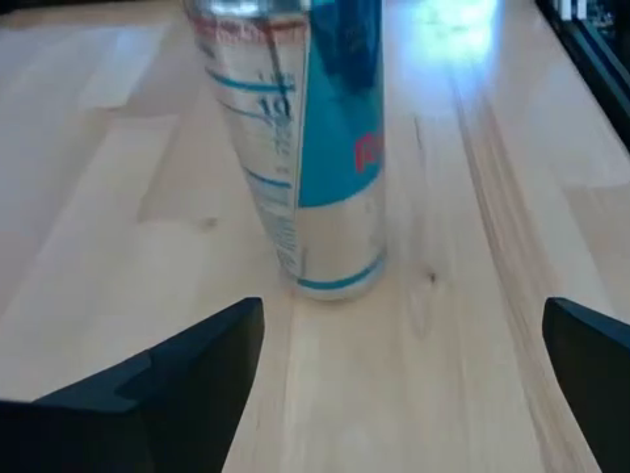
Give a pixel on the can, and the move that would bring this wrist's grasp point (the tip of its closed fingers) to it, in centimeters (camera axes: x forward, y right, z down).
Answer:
(293,138), offset (2.3, -2.8, -5.0)

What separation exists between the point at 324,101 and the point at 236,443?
127mm

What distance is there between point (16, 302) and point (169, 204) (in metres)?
0.09

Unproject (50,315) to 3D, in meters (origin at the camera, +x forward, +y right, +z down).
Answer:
(0.214, -0.125, 0.038)

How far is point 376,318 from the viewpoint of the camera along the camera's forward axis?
186mm

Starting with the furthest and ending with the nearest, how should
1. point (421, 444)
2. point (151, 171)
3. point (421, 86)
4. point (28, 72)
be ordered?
1. point (28, 72)
2. point (421, 86)
3. point (151, 171)
4. point (421, 444)

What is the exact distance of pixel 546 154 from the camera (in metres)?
0.23

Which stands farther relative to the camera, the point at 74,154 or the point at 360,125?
the point at 74,154

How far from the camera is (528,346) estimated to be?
6.56 inches

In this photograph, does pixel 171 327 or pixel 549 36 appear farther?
pixel 549 36

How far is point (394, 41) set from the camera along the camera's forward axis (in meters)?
0.34

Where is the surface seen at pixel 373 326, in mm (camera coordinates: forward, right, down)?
(184, 26, 39)

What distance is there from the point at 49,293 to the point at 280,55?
0.18 m

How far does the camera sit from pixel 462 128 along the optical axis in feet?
0.85

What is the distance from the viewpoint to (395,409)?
0.16 meters

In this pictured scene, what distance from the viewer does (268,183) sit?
14.8cm

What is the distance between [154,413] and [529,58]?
1.111ft

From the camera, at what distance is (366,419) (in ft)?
0.52
